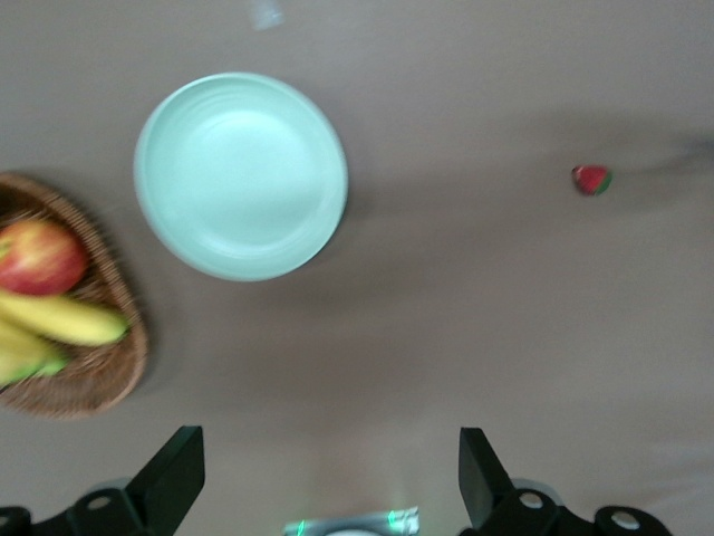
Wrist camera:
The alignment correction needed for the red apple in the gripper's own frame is 0.277 m to the left and 0.057 m up.
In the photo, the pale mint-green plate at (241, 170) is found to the left of the gripper.
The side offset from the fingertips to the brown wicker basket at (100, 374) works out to 0.291 m to the left.
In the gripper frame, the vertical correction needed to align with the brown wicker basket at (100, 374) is 0.085 m down.
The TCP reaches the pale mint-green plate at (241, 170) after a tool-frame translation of 0.110 m to the left, 0.141 m up and 0.283 m forward.
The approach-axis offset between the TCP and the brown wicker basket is 0.326 m.
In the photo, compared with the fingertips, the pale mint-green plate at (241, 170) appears higher.
